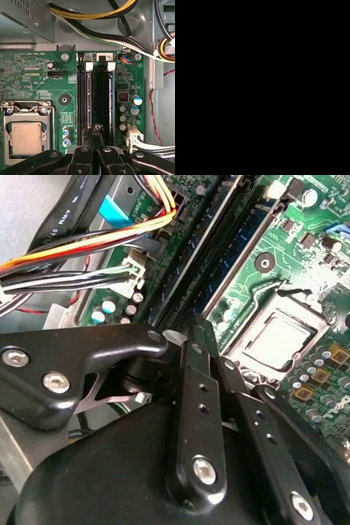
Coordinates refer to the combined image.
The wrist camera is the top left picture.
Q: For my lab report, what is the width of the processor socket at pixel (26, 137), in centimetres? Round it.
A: 3
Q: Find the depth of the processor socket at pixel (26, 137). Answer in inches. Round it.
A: 7
